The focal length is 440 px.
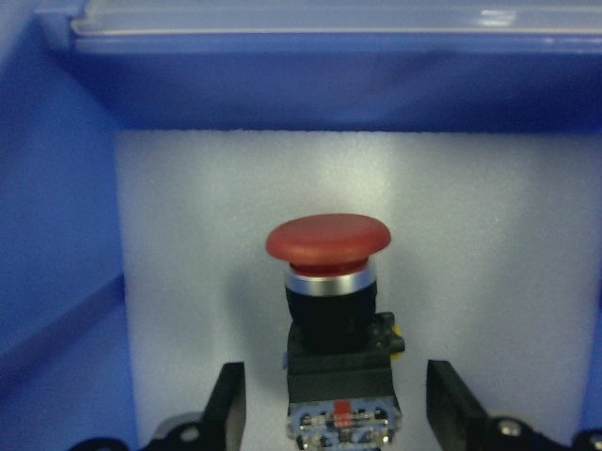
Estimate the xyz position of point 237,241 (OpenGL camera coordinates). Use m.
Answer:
(-0.024, -0.006, -0.163)

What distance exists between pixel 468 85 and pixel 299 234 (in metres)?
0.068

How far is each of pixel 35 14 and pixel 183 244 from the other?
0.085 m

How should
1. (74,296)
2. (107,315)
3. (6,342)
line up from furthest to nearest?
(107,315), (74,296), (6,342)

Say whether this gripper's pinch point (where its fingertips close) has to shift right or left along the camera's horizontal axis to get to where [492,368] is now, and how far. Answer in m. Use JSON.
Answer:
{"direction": "right", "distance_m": 0.061}

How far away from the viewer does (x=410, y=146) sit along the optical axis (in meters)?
0.154

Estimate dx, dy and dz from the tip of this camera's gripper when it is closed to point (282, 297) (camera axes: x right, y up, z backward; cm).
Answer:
(-2.0, 3.0, -0.7)

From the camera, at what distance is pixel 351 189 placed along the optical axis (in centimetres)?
15.8

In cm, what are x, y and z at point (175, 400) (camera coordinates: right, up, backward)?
(-5.1, -7.1, -17.6)

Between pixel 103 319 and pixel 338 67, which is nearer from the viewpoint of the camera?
pixel 338 67

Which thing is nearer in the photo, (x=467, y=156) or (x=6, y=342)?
(x=6, y=342)

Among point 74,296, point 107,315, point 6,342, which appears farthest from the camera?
point 107,315

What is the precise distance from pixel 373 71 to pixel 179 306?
0.363 ft

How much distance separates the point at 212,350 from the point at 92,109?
0.097 metres

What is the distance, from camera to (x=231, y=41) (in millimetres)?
113

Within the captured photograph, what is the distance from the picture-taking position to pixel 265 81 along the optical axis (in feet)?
0.419

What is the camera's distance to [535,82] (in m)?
0.125

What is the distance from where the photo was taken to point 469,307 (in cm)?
16.4

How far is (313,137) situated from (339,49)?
0.144 ft

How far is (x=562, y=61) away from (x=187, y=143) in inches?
4.65

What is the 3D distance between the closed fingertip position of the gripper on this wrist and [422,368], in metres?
0.036

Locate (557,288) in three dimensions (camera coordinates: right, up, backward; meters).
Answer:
(0.094, -0.023, -0.161)

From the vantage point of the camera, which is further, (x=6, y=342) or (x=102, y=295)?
(x=102, y=295)

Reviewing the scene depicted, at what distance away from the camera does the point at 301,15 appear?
11.3 cm

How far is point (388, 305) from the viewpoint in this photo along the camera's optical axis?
0.166m

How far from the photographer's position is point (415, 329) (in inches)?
6.57
